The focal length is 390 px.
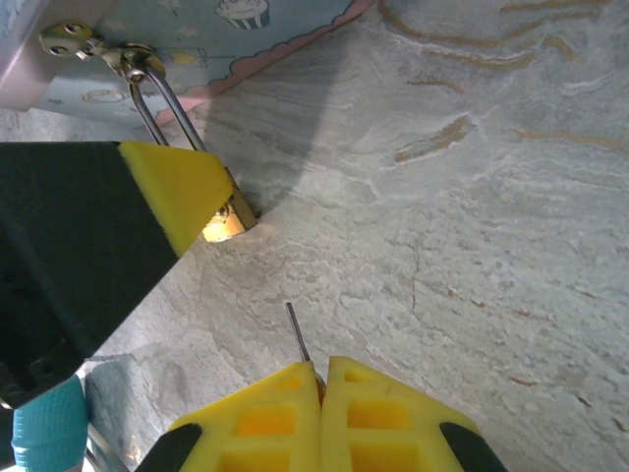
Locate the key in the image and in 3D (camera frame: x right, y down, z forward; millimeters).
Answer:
(297,333), at (-7, 36, 141)

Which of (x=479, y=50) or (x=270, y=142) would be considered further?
(x=270, y=142)

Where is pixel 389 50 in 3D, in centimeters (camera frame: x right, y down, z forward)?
(2.3, -5.7, 11.8)

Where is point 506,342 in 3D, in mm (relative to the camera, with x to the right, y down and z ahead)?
(48, 27, 96)

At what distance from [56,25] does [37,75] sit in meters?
0.039

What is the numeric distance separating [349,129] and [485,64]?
4.5cm

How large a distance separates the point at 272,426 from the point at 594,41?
106 millimetres

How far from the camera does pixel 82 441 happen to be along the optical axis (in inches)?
10.82

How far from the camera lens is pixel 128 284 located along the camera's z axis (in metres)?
0.091

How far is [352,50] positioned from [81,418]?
0.307m

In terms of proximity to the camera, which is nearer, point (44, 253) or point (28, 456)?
point (44, 253)

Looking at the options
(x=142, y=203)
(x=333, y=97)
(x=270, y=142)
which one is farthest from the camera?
(x=270, y=142)

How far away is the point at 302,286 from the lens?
14.3 centimetres

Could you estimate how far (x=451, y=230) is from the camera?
105 millimetres

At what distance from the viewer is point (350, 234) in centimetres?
12.8

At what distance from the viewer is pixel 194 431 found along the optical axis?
0.204ft

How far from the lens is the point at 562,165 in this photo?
0.288 feet

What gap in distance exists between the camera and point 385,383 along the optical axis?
0.258 ft
